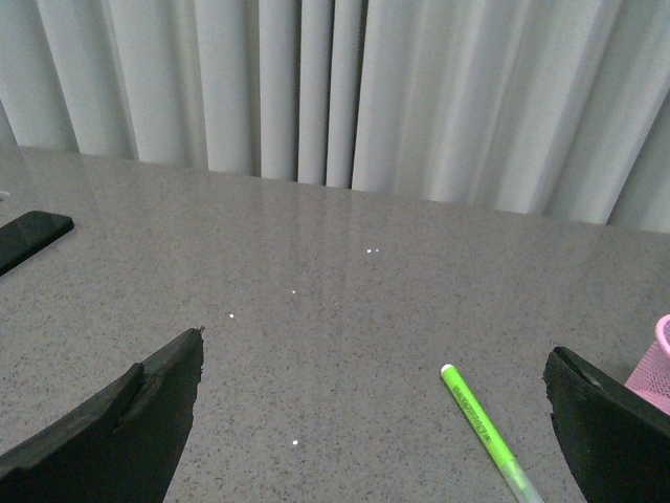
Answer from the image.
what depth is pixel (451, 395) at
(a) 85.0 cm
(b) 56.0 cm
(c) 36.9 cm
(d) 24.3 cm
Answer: c
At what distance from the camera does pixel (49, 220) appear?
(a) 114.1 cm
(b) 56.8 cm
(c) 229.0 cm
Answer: b
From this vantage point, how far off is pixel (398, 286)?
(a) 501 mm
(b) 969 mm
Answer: a
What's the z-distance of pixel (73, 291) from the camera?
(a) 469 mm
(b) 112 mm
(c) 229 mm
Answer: a
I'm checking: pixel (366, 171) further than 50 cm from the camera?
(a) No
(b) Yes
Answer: b
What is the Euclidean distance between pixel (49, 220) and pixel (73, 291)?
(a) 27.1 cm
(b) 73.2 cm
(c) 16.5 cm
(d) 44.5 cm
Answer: c
